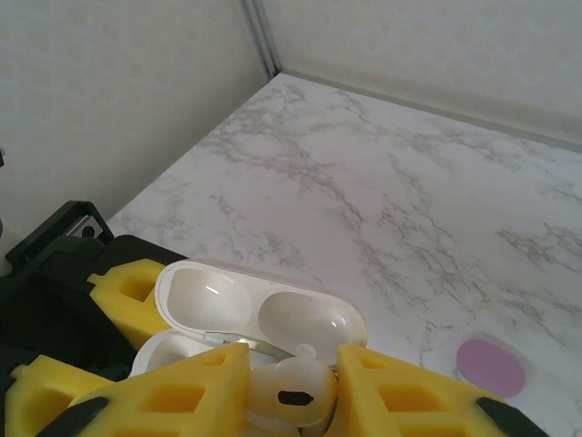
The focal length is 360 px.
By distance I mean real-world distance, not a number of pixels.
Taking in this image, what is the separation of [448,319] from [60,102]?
0.650 metres

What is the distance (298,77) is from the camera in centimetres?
79.4

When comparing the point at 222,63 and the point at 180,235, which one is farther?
the point at 222,63

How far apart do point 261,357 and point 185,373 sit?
0.101 ft

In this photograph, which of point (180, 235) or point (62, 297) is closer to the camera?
point (62, 297)

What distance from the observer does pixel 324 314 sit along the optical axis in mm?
95

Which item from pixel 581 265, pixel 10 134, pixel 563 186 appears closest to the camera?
pixel 581 265

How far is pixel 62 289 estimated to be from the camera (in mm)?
115

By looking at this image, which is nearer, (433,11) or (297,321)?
(297,321)

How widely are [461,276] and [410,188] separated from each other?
151 millimetres

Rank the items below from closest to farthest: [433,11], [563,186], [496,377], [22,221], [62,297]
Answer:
[62,297], [496,377], [563,186], [433,11], [22,221]

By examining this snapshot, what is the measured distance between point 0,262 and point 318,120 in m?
0.604

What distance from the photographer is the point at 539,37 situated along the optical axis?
1.458 feet

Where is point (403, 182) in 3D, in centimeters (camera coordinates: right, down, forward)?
(16.5, -5.3, 53.2)

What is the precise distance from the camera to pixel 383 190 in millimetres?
532

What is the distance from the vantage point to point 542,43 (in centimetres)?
44.6

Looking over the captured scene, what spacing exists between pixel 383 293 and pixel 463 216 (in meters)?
0.150

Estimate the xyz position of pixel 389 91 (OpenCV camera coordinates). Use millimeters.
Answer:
(182, -235, 671)

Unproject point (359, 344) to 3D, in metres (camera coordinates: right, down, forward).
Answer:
(0.017, 0.032, 0.092)

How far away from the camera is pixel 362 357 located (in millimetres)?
81

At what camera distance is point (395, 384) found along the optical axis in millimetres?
69

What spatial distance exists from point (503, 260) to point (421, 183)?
15.4 centimetres

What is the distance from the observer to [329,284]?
0.464 metres
